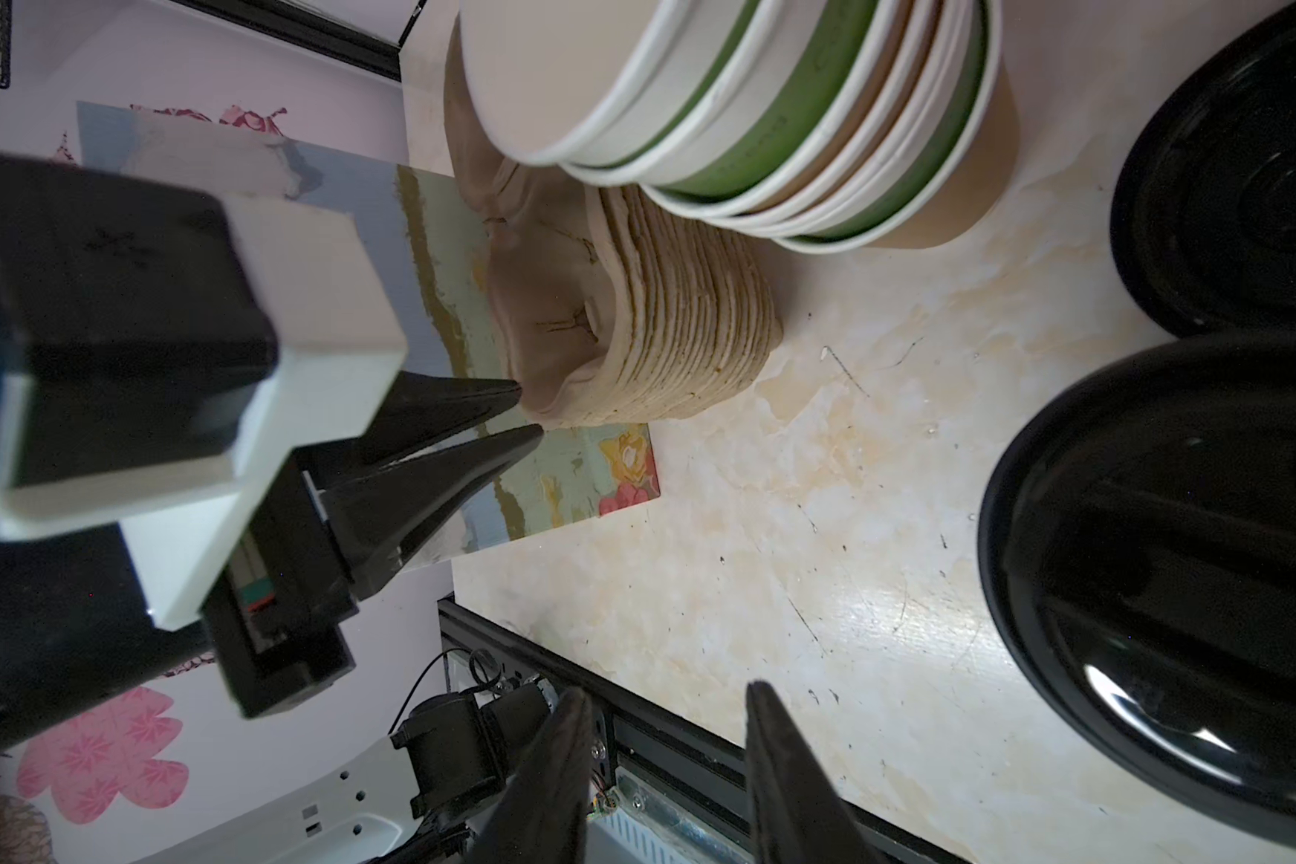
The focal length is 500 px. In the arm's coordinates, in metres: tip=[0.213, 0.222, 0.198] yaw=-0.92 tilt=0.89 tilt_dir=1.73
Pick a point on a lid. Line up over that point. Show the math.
Lid: at (1190, 512)
Going straight down, the gripper lands at: (985, 526)
Gap right in the picture ≈ 0.064 m
Gap up in the picture ≈ 0.038 m
Picture right, in the arm's axes = (cos(yaw), sin(yaw)) = (cos(-0.92), sin(-0.92)) = (0.606, -0.796)
Picture up, in the arm's axes = (-sin(yaw), cos(yaw)) = (0.796, 0.606)
Move = gap right × picture right + gap up × picture up = 0.064 × (0.606, -0.796) + 0.038 × (0.796, 0.606) = (0.069, -0.028) m
New position = tip + move = (0.213, 0.222) + (0.069, -0.028) = (0.282, 0.194) m
Length of the move = √(0.069² + (-0.028)²) = 0.074 m
Lined up to begin with (within 0.02 m)? 0.074 ≥ 0.02, so no
